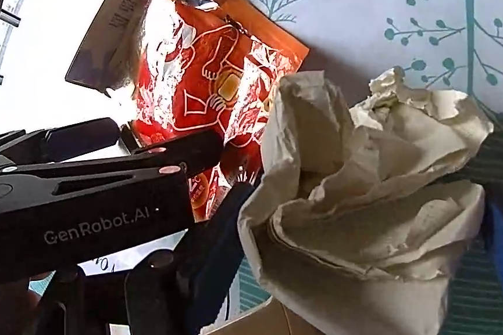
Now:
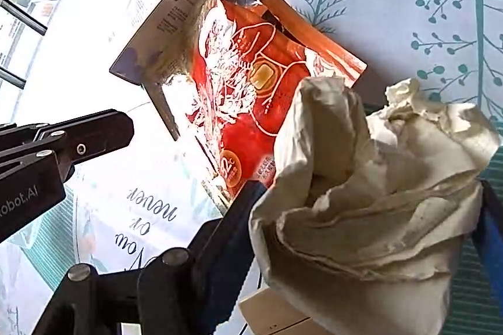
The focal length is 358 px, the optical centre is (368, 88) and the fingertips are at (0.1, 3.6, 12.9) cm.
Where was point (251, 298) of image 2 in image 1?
[218, 331]
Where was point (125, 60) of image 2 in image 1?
[80, 65]
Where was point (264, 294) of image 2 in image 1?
[232, 325]
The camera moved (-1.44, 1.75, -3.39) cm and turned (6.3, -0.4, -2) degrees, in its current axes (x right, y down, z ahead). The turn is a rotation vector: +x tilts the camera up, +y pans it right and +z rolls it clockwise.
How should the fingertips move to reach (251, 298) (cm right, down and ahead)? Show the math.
Same point in image 1: (218, 331)
Lens distortion: too large to triangulate
Depth ≈ 13.9 cm
Right of the camera ≈ -5.5 cm
Down from the camera ≈ 9.8 cm
Offset = (right, down, depth) - fingertips = (-5.5, 9.8, 13.9) - (0.1, 3.6, 12.9) = (-5.6, 6.2, 1.0) cm
Between the fingers? no
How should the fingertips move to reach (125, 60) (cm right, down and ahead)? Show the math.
Same point in image 1: (80, 65)
Lens distortion: too large to triangulate
Depth ≈ 21.2 cm
Right of the camera ≈ -17.3 cm
Down from the camera ≈ -2.0 cm
Offset = (right, down, depth) - fingertips = (-17.3, -2.0, 21.2) - (0.1, 3.6, 12.9) = (-17.4, -5.6, 8.3) cm
Between the fingers? no
